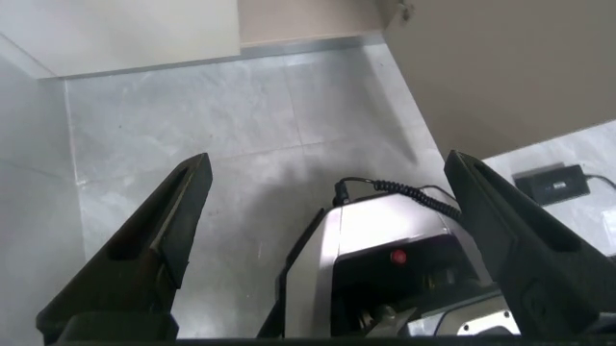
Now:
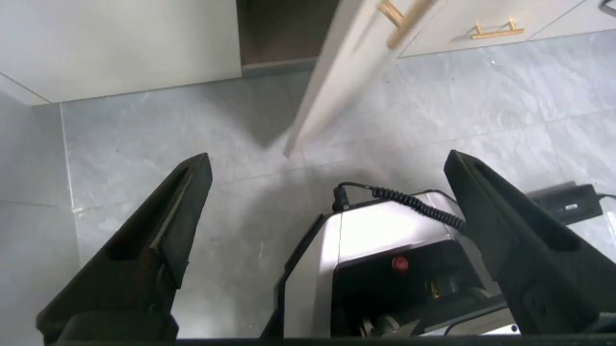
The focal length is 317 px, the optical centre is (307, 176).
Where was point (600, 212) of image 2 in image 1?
[587, 192]
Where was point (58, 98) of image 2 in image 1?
[64, 71]
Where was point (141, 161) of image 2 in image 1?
[142, 138]
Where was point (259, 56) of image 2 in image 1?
[256, 33]
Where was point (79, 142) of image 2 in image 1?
[82, 118]
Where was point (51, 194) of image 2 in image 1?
[56, 165]
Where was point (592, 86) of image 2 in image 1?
hidden
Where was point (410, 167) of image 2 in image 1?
[404, 147]
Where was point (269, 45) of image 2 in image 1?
[266, 24]
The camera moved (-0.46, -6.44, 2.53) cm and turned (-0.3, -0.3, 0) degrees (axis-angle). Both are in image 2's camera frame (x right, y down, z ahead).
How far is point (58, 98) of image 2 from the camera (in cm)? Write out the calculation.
Same point in image 1: (64, 71)
Lens distortion: small
With the camera's turn undone = (64, 71) rotated by (0.3, 0.3, 0) degrees = (66, 70)
Shift in y = 70 - 98 = -28 px
Pixels from centre = 70 - 176 = -106 px
Depth = (focal length * move down - pixels from centre * move ahead) / shift = (317 * (-6.44) - (-106) * 2.53) / (-28) = (-2041.48 - (-268.18)) / (-28) = -1773.3 / (-28) = 63.3 cm
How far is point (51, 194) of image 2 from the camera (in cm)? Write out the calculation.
Same point in image 1: (56, 165)
Lens distortion: small
With the camera's turn undone = (56, 165) rotated by (0.3, 0.3, 0) degrees = (59, 163)
Shift in y = 163 - 194 = -31 px
Pixels from centre = 163 - 176 = -13 px
Depth = (focal length * move down - pixels from centre * move ahead) / shift = (317 * (-6.44) - (-13) * 2.53) / (-31) = (-2041.48 - (-32.89)) / (-31) = -2008.59 / (-31) = 64.8 cm
